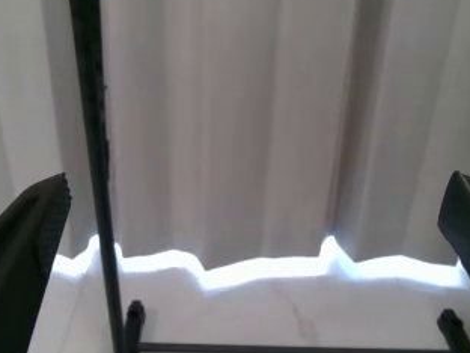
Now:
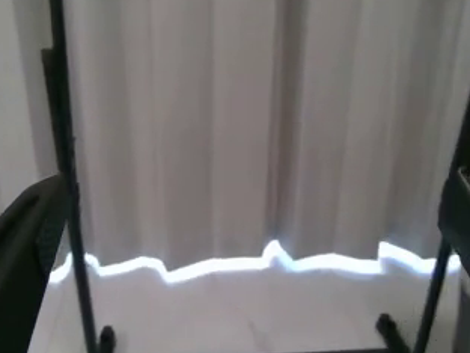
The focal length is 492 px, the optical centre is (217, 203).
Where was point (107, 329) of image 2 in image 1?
[136, 304]
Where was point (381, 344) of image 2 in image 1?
[444, 345]
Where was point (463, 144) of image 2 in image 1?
out of view
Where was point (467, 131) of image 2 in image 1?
out of view
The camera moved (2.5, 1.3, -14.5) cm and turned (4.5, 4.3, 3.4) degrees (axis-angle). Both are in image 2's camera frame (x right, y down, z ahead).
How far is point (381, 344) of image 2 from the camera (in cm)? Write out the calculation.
Same point in image 1: (444, 345)
Lens distortion: small
Without the rotation = (444, 345) rotated by (-4.5, -4.3, -3.4) degrees = (415, 370)
Parallax in x = 415 − 381 = 34 px
Pixels from centre = 415 − 217 = 198 px
Depth = (focal length × move right − pixels from centre × move ahead) ÷ parallax = (492 × 2.5 − 198 × (-14.5)) ÷ 34 = (1230 − (-2871)) ÷ 34 = 4101 ÷ 34 = 120.6 cm
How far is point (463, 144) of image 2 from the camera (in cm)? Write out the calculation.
Same point in image 1: out of view, so can't triangulate
Estimated depth ≈ 87.2 cm
